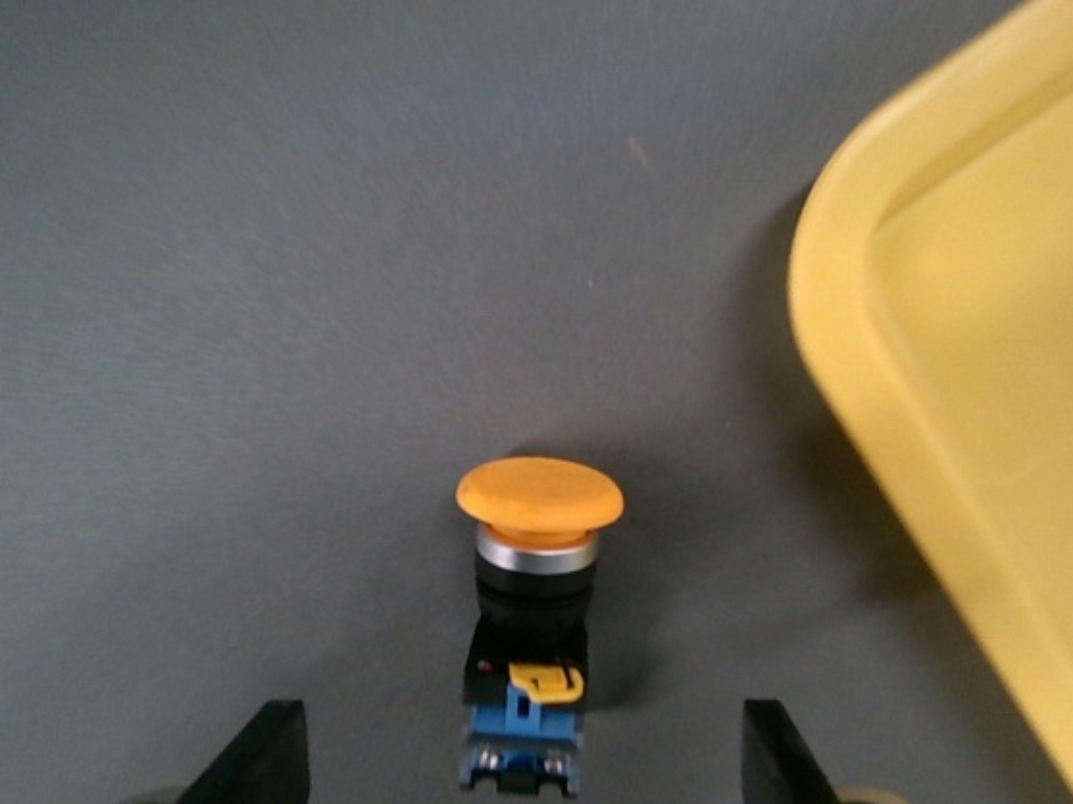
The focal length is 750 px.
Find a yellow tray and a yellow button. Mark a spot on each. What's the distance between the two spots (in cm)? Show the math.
Yellow tray: pixel (979, 277), depth ≈ 17.4 cm
Yellow button: pixel (539, 501), depth ≈ 16.5 cm
Difference across the image ≈ 11.6 cm
Depth difference = 17.4 - 16.5 = 0.9 cm
Distance = √(difference across the image² + depth difference²) = √(11.6² + 0.9²) = 11.6 cm
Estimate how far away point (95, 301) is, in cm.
18.0
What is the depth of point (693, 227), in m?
0.173
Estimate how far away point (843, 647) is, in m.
0.204
